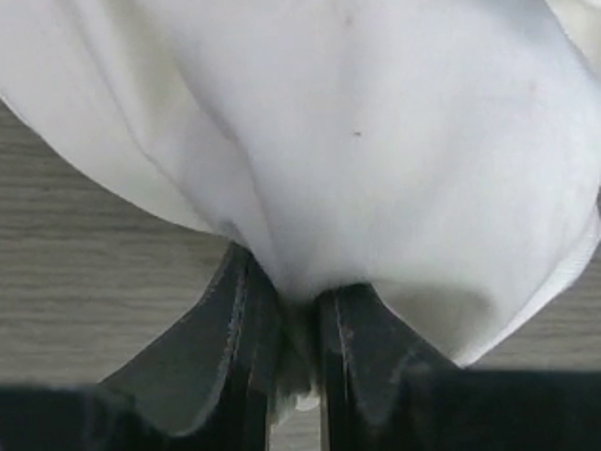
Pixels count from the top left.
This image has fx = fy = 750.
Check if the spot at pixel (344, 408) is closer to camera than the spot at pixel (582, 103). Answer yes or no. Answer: yes
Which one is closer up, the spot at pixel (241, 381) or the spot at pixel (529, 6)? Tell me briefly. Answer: Closer: the spot at pixel (241, 381)
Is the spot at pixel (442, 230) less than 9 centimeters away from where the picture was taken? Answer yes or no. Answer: no
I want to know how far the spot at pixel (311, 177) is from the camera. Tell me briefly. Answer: It's roughly 12.7 centimeters from the lens.
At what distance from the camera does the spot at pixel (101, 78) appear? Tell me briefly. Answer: Around 13.7 centimeters.
